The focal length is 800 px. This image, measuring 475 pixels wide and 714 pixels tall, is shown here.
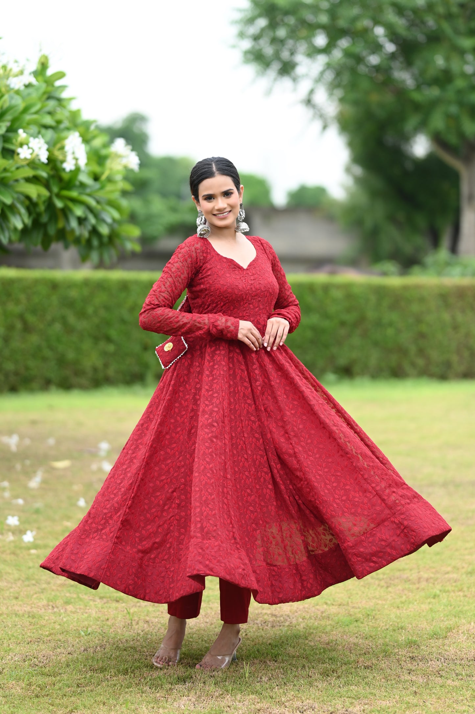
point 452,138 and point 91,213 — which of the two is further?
point 452,138

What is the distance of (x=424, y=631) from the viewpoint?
131 inches

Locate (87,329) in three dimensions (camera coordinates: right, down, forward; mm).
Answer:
(-2231, -403, 11945)

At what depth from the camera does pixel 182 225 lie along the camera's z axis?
3131 cm

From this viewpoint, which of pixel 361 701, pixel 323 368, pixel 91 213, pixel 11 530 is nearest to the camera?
pixel 361 701

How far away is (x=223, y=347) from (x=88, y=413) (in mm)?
7140

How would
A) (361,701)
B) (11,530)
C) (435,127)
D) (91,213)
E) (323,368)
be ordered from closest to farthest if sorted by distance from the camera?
(361,701)
(11,530)
(91,213)
(323,368)
(435,127)

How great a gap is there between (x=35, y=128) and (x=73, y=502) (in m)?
2.54

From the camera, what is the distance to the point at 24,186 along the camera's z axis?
517cm

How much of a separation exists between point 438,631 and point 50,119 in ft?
13.2

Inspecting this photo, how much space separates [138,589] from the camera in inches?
108

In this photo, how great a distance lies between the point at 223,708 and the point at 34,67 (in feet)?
15.1

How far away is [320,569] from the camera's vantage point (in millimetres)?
2898

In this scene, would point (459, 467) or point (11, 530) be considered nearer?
point (11, 530)

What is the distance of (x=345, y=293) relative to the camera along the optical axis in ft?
44.5

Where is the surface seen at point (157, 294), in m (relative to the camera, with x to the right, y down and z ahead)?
(-0.30, -0.23, 2.96)

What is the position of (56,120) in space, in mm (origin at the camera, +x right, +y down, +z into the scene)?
(-1271, -1657, 5645)

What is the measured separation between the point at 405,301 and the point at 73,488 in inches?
363

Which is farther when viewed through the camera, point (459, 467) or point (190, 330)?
point (459, 467)

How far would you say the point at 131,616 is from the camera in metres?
3.59

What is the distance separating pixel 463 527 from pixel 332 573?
232 cm

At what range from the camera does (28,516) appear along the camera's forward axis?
5.17m

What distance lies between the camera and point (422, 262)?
88.3ft
